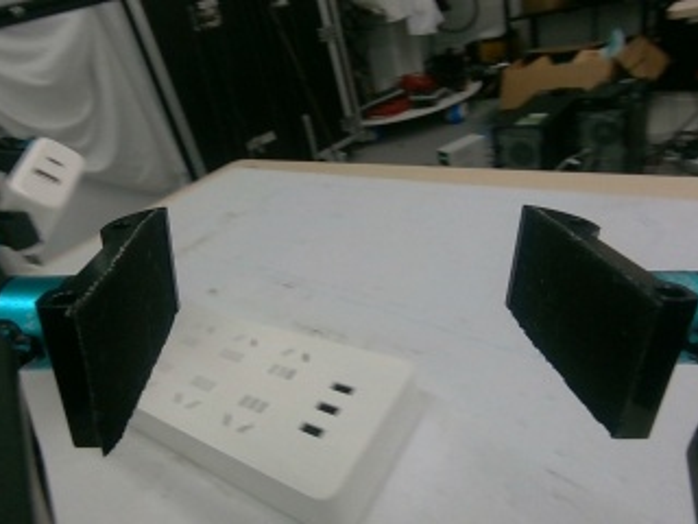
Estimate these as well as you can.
So how far away from us is the surface at x=149, y=477 in this picture?
A. 12.8 centimeters
B. 25.7 centimeters
B
Estimate the camera's range to the surface at x=365, y=439.
A. 43.9 centimeters
B. 21.3 centimeters
B
Range to the strip at pixel x=280, y=422?
A. 23.2 centimeters
B. 9.6 centimeters
C. 14.9 centimeters
A
please estimate depth for the surface at x=413, y=210
A. 46.8 centimeters
B. 87.6 centimeters
C. 164.0 centimeters
D. 25.0 centimeters
A
the depth at the surface at x=430, y=42?
A. 32.6 centimeters
B. 148.6 centimeters
C. 69.7 centimeters
D. 317.1 centimeters
D
Looking at this photo, is the surface at x=297, y=86 or the surface at x=424, y=289 farther from where the picture was taken?
A. the surface at x=297, y=86
B. the surface at x=424, y=289
A
Roughly how far is the strip at pixel x=280, y=422 from the surface at x=430, y=42 in the actual scene?
A. 203.5 centimeters
B. 335.9 centimeters
B
camera to the surface at x=679, y=433 distance pls
A. 11.6 centimeters
B. 22.0 centimeters
C. 6.1 centimeters
B
